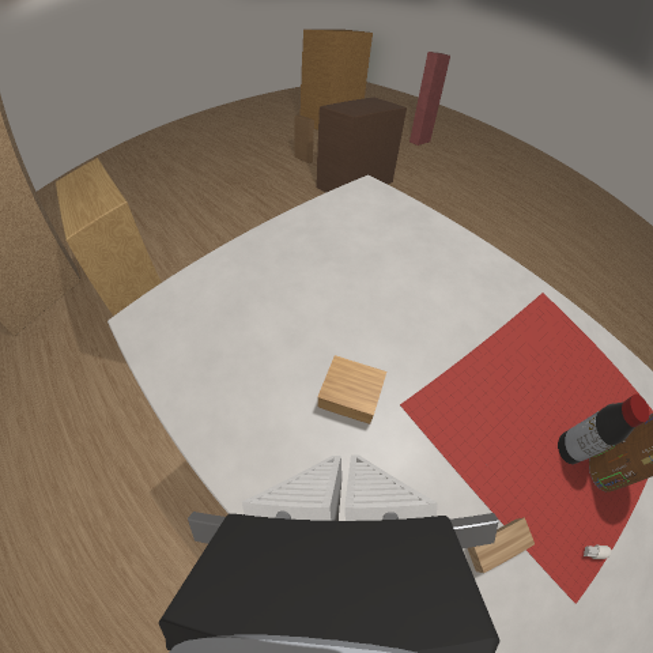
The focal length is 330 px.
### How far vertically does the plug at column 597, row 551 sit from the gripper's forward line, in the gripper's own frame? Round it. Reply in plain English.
The plug at column 597, row 551 is 0.18 m down.

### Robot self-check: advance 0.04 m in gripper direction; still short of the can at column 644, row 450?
yes

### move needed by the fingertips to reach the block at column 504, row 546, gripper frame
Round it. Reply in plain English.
Head 0.14 m right, 0.14 m down and 0.08 m forward.

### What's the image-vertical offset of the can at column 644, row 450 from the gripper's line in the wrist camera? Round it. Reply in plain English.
0.06 m down in the wrist view.

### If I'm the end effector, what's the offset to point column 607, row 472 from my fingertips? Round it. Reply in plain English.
Estimate: 0.28 m right, 0.10 m down and 0.11 m forward.

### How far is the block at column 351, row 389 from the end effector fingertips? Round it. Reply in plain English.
The fingertips are 0.16 m from the block at column 351, row 389.

